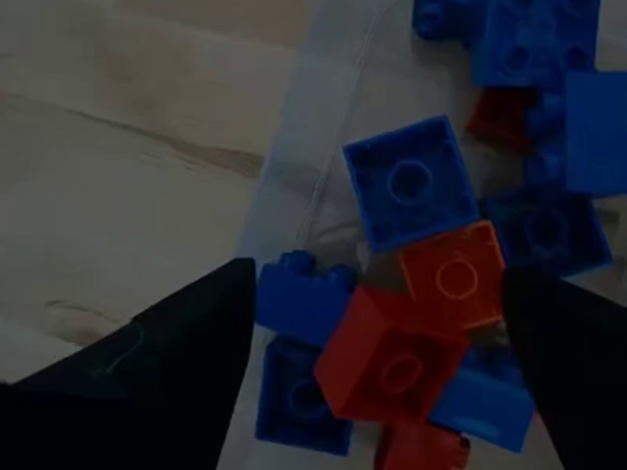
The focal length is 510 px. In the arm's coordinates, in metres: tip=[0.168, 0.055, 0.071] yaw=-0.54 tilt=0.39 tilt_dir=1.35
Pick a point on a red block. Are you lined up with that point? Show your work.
Red block: pixel (389, 361)
Spot straight below the gripper: (389, 258)
Error right in the image ≈ 0.000 m
Error up in the image ≈ -0.027 m
Image right, in the arm's axes = (cos(yaw), sin(yaw)) = (cos(-0.54), sin(-0.54)) = (0.858, -0.514)
Image up, in the arm's axes = (-sin(yaw), cos(yaw)) = (0.514, 0.858)
Move = error right × image right + error up × image up = 0.000 × (0.858, -0.514) + (-0.027) × (0.514, 0.858) = (-0.014, -0.023) m
Target = tip + move = (0.168, 0.055) + (-0.014, -0.023) = (0.154, 0.032) m
Length of the move = √((-0.014)² + (-0.023)²) = 0.027 m
Lined up (within 0.02 m)? 0.027 ≥ 0.02, so no
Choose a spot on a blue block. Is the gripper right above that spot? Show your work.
Blue block: pixel (406, 165)
Spot straight below the gripper: (389, 258)
Error right in the image ≈ 0.005 m
Error up in the image ≈ 0.027 m
Image right, in the arm's axes = (cos(yaw), sin(yaw)) = (cos(-0.54), sin(-0.54)) = (0.858, -0.514)
Image up, in the arm's axes = (-sin(yaw), cos(yaw)) = (0.514, 0.858)
Move = error right × image right + error up × image up = 0.005 × (0.858, -0.514) + 0.027 × (0.514, 0.858) = (0.018, 0.021) m
Target = tip + move = (0.168, 0.055) + (0.018, 0.021) = (0.186, 0.076) m
Length of the move = √(0.018² + 0.021²) = 0.028 m
Lined up (within 0.02 m)? 0.028 ≥ 0.02, so no
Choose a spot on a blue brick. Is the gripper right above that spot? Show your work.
Blue brick: pixel (303, 296)
Spot straight below the gripper: (389, 258)
Error right in the image ≈ -0.028 m
Error up in the image ≈ -0.014 m
Image right, in the arm's axes = (cos(yaw), sin(yaw)) = (cos(-0.54), sin(-0.54)) = (0.858, -0.514)
Image up, in the arm's axes = (-sin(yaw), cos(yaw)) = (0.514, 0.858)
Move = error right × image right + error up × image up = -0.028 × (0.858, -0.514) + (-0.014) × (0.514, 0.858) = (-0.031, 0.002) m
Target = tip + move = (0.168, 0.055) + (-0.031, 0.002) = (0.137, 0.057) m
Length of the move = √((-0.031)² + 0.002²) = 0.031 m
Lined up (within 0.02 m)? 0.031 ≥ 0.02, so no
